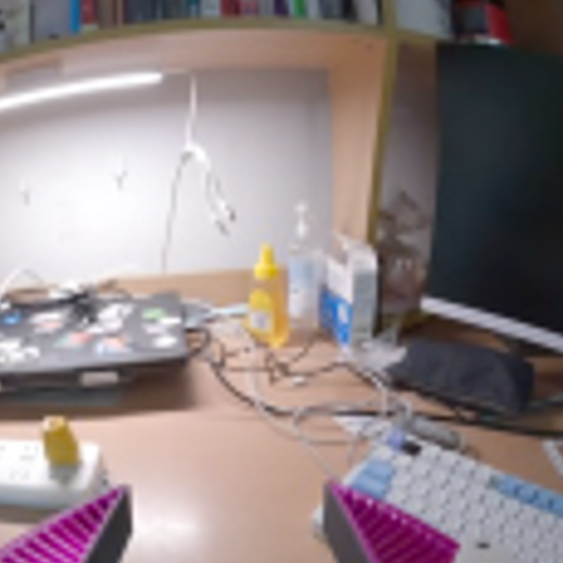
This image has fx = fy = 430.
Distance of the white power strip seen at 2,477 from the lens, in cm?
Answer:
~29.8 cm.
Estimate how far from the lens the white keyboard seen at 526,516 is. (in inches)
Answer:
~10.5 in.
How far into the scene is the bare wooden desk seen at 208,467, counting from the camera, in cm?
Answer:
~38.5 cm.
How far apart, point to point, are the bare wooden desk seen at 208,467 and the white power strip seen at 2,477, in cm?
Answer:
~20.1 cm.
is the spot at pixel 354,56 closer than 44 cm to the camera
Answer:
No.
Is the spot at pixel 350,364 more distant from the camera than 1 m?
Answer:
No.
